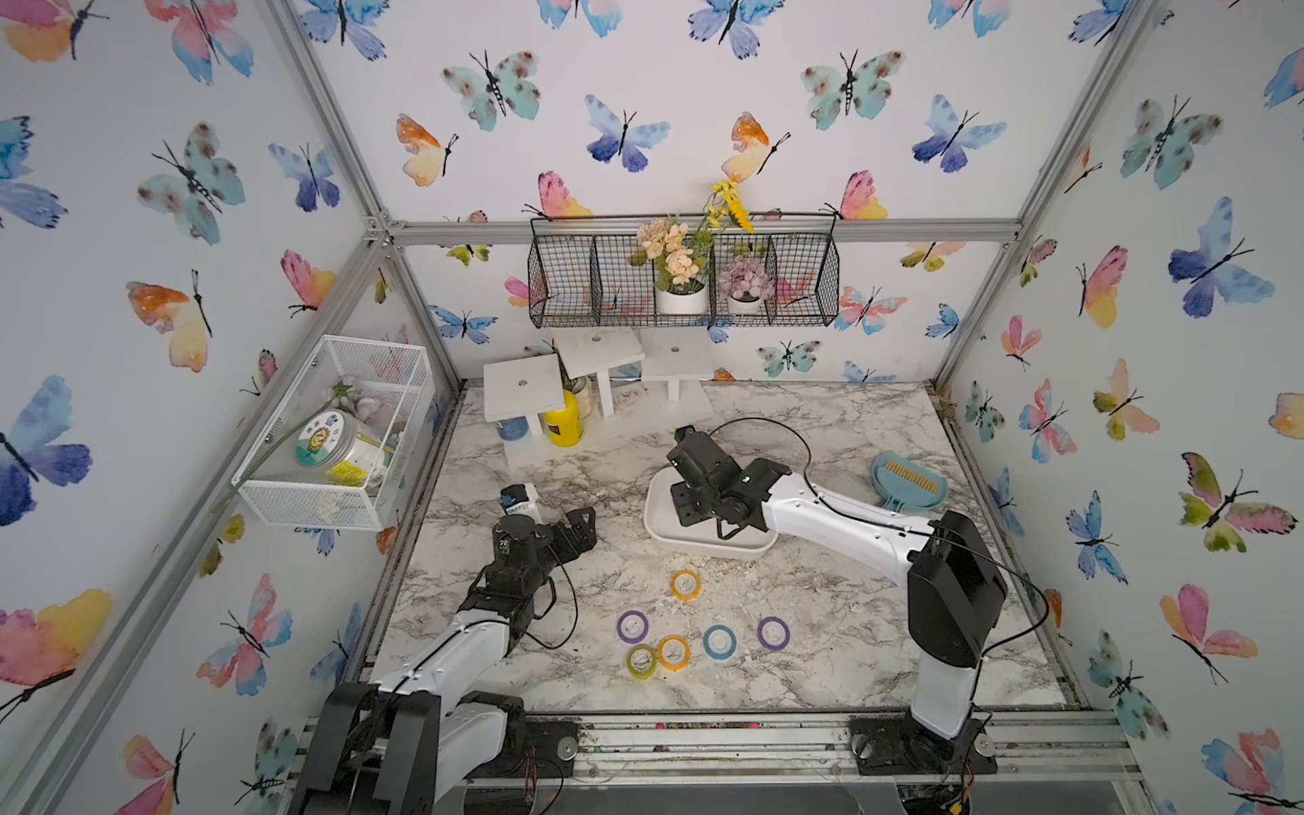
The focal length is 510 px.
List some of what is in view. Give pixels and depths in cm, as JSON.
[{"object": "yellow-green tape roll", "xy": [641, 675], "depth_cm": 81.7}, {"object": "blue cup", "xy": [516, 428], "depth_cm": 107.8}, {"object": "round green lid jar", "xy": [329, 438], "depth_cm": 64.3}, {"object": "white pot purple flowers", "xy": [744, 283], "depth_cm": 88.7}, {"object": "yellow bottle", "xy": [564, 428], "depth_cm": 104.4}, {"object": "yellow artificial flower stem", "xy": [725, 201], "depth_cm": 83.3}]
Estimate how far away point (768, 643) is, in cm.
85.1
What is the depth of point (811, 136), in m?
0.857
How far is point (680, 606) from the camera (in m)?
0.898
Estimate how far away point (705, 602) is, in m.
0.899
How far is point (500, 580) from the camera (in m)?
0.682
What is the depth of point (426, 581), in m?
0.925
